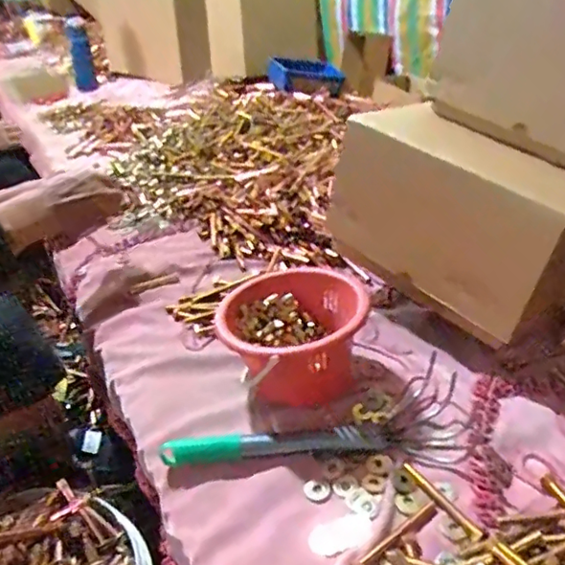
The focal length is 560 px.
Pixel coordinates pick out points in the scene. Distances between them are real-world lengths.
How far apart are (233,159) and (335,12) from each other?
1.068 m

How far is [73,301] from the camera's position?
2.960 ft

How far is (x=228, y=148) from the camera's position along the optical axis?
1173 millimetres

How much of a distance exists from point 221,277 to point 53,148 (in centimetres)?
82.1

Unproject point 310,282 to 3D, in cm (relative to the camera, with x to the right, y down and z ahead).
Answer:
(3.7, -0.1, 73.3)

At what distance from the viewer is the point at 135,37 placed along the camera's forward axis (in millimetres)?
2491

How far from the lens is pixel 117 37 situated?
7.708 feet

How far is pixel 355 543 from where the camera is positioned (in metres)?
0.526

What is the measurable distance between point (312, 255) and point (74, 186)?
0.387 metres

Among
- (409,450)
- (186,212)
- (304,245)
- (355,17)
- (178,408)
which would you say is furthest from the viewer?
(355,17)

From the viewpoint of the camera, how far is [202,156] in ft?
3.918

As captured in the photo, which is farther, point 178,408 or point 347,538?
point 178,408

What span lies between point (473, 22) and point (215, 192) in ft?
1.946

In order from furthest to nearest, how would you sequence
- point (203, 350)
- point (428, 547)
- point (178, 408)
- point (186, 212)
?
point (186, 212) > point (203, 350) > point (178, 408) > point (428, 547)

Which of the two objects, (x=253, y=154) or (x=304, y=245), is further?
(x=253, y=154)

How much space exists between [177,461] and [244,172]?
2.177ft

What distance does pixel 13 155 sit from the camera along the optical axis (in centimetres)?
158.3

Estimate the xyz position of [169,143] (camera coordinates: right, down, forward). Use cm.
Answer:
(-24.3, -30.1, 121.7)

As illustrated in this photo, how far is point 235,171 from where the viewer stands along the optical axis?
118.3 cm

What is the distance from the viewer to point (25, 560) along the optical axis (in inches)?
23.68

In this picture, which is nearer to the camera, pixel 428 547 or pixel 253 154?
pixel 428 547

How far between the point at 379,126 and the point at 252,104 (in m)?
0.785

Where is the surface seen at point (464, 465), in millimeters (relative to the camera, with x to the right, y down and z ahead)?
(186, 187, 573)
